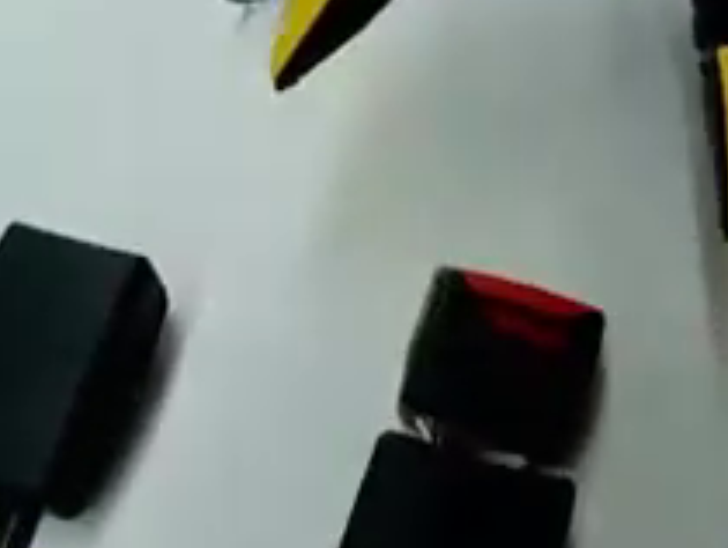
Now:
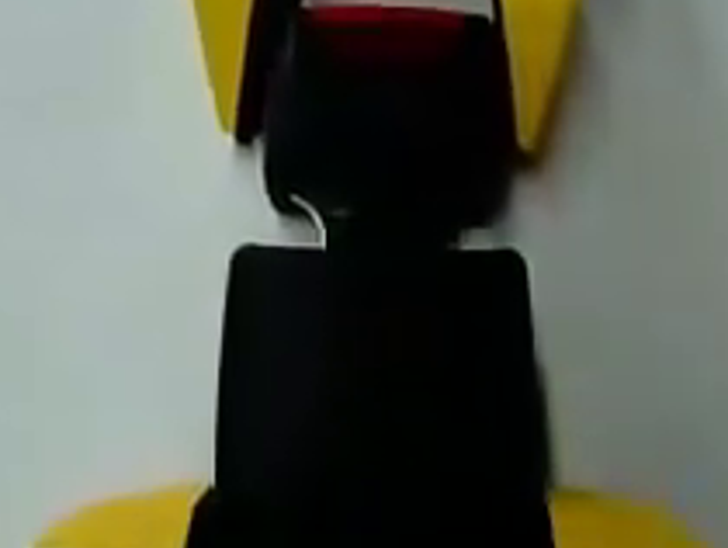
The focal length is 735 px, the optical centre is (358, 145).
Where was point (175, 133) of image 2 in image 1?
[50, 151]
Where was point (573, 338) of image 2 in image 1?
[218, 330]
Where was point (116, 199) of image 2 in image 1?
[2, 181]
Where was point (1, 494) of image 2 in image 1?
out of view
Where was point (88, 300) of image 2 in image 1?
out of view
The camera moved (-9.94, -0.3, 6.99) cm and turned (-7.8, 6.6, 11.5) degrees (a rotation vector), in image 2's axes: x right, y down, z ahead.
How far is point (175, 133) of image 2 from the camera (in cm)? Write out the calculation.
Match in image 1: (50, 151)
Lens distortion: too large to triangulate
Estimated depth ≈ 17.0 cm
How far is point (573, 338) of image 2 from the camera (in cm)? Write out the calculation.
Match in image 1: (218, 330)
Lens distortion: too large to triangulate
Estimated depth ≈ 13.9 cm
